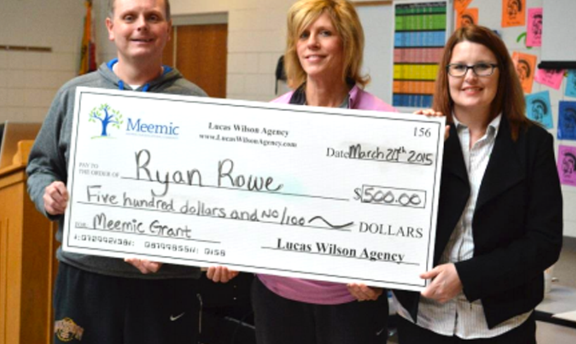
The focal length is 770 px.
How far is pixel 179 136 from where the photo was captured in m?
2.01

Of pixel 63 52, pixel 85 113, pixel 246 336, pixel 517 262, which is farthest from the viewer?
pixel 63 52

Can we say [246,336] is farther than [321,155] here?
Yes

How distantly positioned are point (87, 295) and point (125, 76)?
608 mm

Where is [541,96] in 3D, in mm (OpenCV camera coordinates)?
(1679, -498, 5089)

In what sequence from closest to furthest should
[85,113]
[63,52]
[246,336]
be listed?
[85,113] < [246,336] < [63,52]

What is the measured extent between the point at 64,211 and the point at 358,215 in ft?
2.57

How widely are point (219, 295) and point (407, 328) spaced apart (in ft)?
6.67

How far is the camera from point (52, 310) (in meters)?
3.20

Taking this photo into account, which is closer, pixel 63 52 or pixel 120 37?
pixel 120 37

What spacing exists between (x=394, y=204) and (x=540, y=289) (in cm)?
40

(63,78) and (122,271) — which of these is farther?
(63,78)

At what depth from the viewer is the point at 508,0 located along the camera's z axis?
17.5 feet

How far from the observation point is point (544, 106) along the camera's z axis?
507cm

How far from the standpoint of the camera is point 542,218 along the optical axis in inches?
69.0

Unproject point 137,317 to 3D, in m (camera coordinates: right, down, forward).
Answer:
(-0.40, 0.39, 2.05)

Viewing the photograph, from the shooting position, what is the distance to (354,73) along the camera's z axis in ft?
6.82

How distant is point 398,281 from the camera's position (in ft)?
6.09

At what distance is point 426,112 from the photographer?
6.06ft

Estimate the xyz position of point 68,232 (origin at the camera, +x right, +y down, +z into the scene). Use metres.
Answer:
(-0.58, 0.16, 2.04)

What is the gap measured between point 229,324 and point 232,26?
4585mm

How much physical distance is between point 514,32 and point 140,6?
3791 mm

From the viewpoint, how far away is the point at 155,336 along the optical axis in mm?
2053
